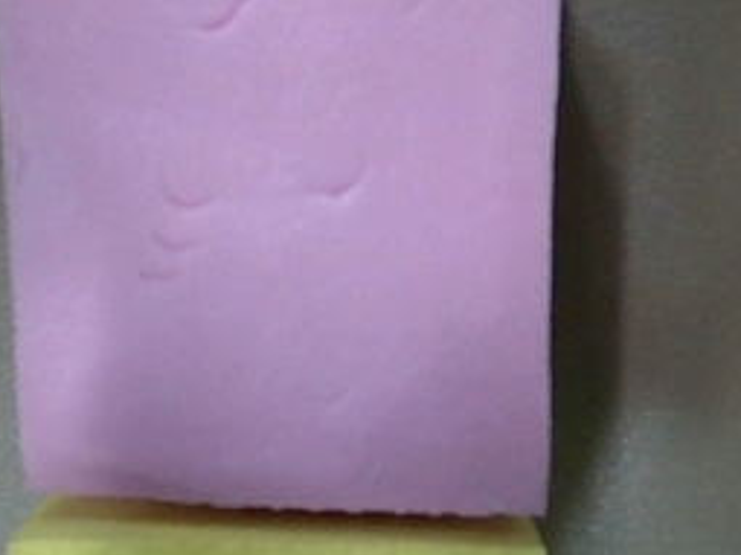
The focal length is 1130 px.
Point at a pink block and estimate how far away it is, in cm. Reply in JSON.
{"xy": [280, 117], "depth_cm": 11.8}
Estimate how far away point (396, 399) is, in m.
0.121
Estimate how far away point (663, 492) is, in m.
0.184
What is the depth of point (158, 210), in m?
0.121
